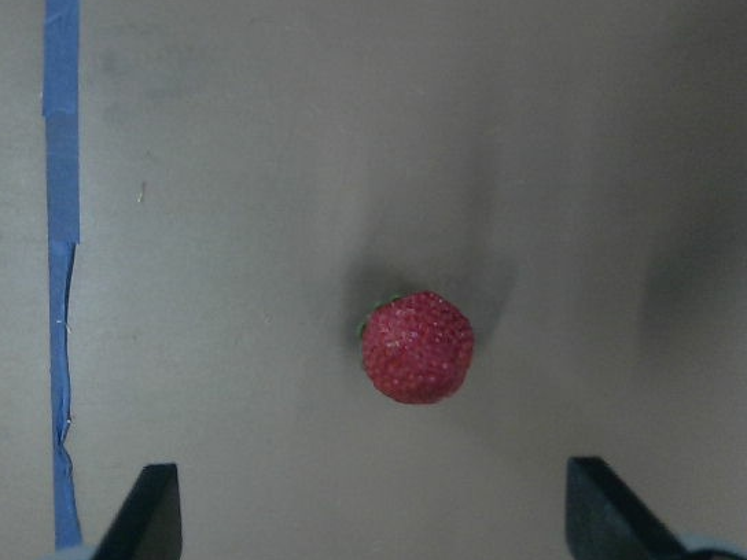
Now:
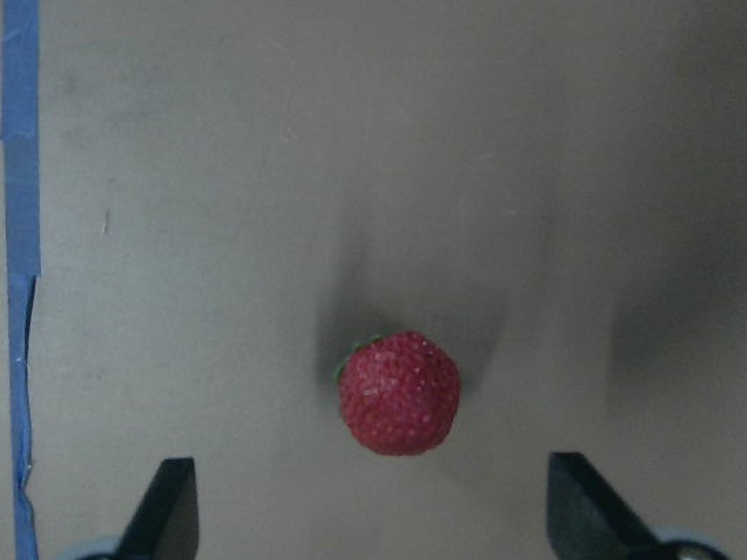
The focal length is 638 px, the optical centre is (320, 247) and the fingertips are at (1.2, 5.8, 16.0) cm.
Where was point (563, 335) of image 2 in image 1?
[568, 295]
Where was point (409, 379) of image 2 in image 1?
[429, 332]
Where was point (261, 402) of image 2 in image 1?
[287, 359]
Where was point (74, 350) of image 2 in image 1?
[111, 313]
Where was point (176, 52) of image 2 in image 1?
[208, 34]
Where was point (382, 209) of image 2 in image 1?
[400, 179]
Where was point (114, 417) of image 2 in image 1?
[148, 375]
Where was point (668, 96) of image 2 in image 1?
[667, 76]
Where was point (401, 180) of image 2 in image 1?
[418, 153]
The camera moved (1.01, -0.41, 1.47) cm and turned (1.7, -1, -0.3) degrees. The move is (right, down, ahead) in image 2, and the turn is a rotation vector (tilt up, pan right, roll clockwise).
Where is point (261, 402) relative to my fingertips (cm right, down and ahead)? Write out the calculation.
In image 1: (287, 359)
Lens distortion: small
Without the rotation = (287, 359) rotated by (-1.7, 1, 0.3) degrees = (297, 378)
Disparity in x = 297 - 261 = 36 px
Pixels from centre = 297 - 320 = -23 px
Depth = (focal length × move right - pixels from centre × move ahead) / disparity = (638 × 1.01 - (-23) × 1.47) / 36 = (644.38 - (-33.81)) / 36 = 678.19 / 36 = 18.8 cm
Right of the camera = (x - centre x) × depth / focal length = (261 - 320) × 18.8 / 638 = -1.7 cm
Down from the camera = (y - centre y) × depth / focal length = (402 - 247) × 18.8 / 638 = 4.6 cm
From the fingertips = (right, down, depth) - fingertips = (-1.7, 4.6, 18.8) - (1.2, 5.8, 16.0) = (-2.9, -1.2, 2.8) cm
If I closed now, would that point be between the fingertips? no
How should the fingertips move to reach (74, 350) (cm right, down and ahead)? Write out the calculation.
In image 1: (111, 313)
Lens distortion: small
Without the rotation = (111, 313) rotated by (-1.7, 1, 0.3) degrees = (122, 331)
Disparity in x = 122 - 74 = 48 px
Pixels from centre = 122 - 320 = -198 px
Depth = (focal length × move right - pixels from centre × move ahead) / disparity = (638 × 1.01 - (-198) × 1.47) / 48 = (644.38 - (-291.06)) / 48 = 935.44 / 48 = 19.5 cm
Right of the camera = (x - centre x) × depth / focal length = (74 - 320) × 19.5 / 638 = -7.5 cm
Down from the camera = (y - centre y) × depth / focal length = (350 - 247) × 19.5 / 638 = 3.1 cm
From the fingertips = (right, down, depth) - fingertips = (-7.5, 3.1, 19.5) - (1.2, 5.8, 16.0) = (-8.7, -2.7, 3.5) cm
If I closed now, would that point be between the fingertips? no
